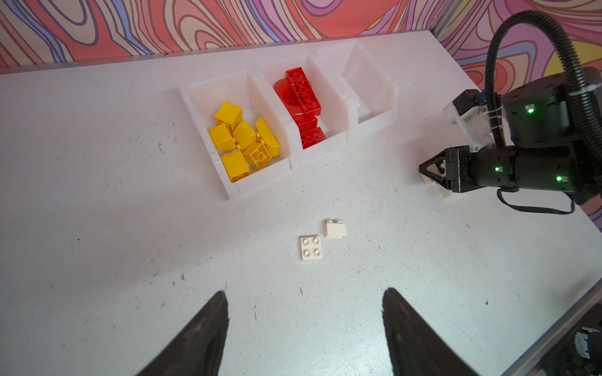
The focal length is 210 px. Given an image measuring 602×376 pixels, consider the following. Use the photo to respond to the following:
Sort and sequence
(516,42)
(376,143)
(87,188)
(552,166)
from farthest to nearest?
1. (516,42)
2. (376,143)
3. (87,188)
4. (552,166)

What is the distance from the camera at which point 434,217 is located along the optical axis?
399 mm

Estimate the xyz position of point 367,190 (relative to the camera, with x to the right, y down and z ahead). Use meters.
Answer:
(0.121, 0.012, 0.395)

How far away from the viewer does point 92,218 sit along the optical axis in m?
0.298

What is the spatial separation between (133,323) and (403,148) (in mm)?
523

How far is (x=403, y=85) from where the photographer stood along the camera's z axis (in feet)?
1.770

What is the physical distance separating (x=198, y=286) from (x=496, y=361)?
17.84 inches

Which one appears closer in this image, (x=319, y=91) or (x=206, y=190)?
(x=206, y=190)

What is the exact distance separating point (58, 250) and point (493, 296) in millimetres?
659

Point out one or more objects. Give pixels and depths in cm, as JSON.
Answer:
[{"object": "flat white plate", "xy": [311, 248], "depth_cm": 32.7}, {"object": "yellow legos", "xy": [242, 143], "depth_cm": 36.2}, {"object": "red legos", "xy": [301, 97], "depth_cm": 38.9}, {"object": "small white brick", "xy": [335, 229], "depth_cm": 33.9}, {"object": "table", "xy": [97, 228], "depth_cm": 29.4}]

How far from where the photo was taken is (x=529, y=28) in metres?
0.525

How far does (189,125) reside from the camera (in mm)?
383

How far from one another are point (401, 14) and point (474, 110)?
473mm

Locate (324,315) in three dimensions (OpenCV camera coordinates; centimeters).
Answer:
(3.1, 17.6, 30.2)

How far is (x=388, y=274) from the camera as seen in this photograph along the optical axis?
0.341m

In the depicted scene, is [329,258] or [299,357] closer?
[299,357]

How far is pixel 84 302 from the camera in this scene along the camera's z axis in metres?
0.260

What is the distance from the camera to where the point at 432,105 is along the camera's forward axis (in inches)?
20.80
